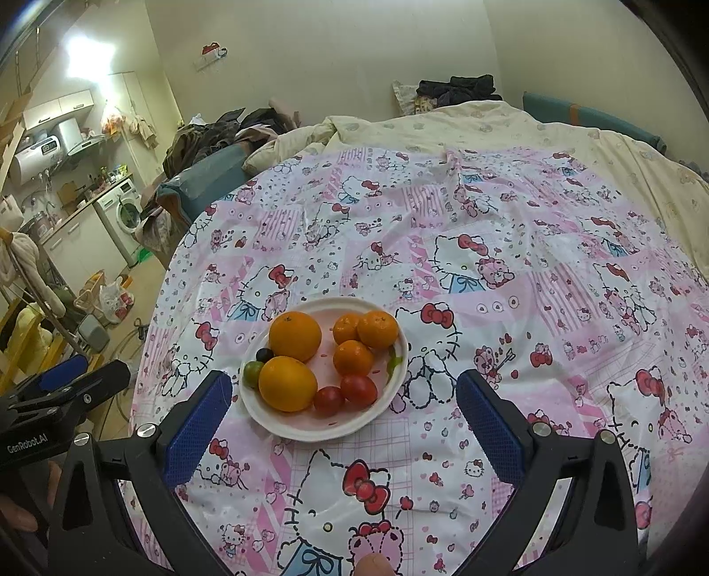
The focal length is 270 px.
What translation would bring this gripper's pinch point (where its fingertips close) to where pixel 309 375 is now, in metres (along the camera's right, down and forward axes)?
(-0.038, 0.048, 0.148)

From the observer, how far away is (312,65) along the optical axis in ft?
3.632

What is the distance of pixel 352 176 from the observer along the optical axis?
0.657 m

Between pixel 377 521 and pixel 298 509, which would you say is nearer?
pixel 377 521

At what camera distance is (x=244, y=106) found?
1.210m

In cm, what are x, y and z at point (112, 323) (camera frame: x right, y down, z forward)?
(-168.4, 20.6, 145.3)

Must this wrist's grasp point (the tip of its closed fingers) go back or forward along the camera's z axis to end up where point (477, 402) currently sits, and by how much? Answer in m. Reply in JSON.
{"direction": "back", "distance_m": 0.041}

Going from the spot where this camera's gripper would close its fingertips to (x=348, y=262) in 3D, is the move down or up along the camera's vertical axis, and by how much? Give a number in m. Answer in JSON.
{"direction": "up", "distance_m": 0.088}

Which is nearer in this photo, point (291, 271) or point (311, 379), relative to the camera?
point (311, 379)

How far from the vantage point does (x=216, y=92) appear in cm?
113.6

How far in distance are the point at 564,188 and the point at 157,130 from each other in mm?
3528

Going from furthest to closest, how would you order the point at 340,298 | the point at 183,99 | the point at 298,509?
1. the point at 183,99
2. the point at 340,298
3. the point at 298,509

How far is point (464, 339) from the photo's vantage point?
28.1 cm

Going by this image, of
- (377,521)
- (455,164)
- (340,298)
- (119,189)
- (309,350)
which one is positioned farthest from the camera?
(119,189)

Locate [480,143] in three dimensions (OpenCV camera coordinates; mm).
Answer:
(487, -542, 780)

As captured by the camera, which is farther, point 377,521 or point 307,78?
point 307,78

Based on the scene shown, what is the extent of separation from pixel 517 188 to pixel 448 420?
521 millimetres

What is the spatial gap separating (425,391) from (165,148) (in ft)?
11.391

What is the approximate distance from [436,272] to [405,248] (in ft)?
0.272

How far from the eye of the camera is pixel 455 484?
0.172 m

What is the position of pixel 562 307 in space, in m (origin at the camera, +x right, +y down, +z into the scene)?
(0.271, 0.015, 0.261)

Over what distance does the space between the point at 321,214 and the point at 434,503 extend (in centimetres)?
52.9

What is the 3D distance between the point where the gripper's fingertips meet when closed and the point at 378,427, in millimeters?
148

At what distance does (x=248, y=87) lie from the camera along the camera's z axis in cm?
114.6

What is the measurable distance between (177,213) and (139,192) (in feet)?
8.627

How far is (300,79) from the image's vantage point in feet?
3.778

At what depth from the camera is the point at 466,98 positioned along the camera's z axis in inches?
41.50
